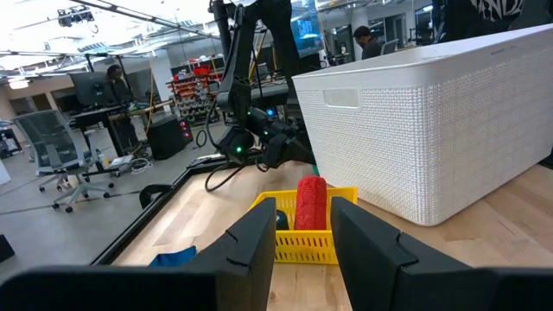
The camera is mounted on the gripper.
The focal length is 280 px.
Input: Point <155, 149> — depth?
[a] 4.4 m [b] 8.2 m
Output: a
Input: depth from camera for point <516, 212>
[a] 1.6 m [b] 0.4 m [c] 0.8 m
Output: b
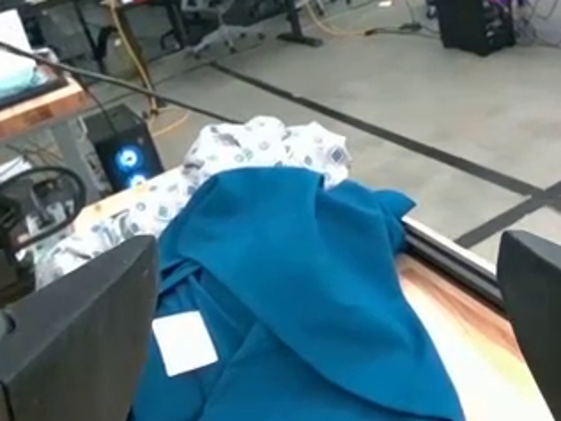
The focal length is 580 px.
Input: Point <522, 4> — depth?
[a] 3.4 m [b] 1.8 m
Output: a
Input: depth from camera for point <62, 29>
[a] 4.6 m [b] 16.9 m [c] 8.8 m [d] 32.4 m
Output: a
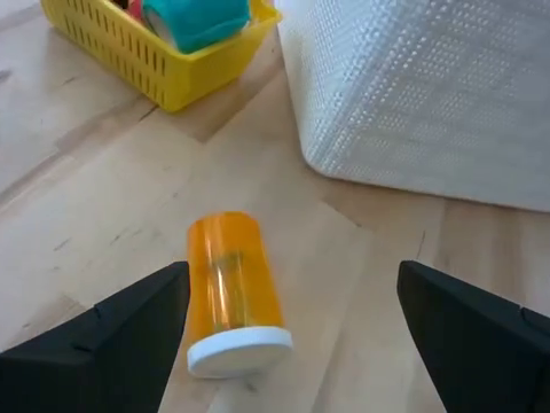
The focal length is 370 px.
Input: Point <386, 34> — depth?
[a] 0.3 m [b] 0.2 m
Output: b
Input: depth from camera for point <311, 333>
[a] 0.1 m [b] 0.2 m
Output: b
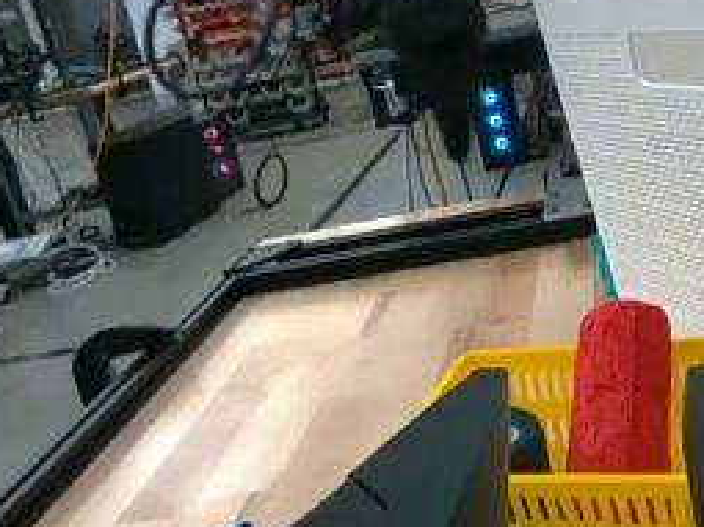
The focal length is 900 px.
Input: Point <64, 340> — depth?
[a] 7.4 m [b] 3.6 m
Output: b
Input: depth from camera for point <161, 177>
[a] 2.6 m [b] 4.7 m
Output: b
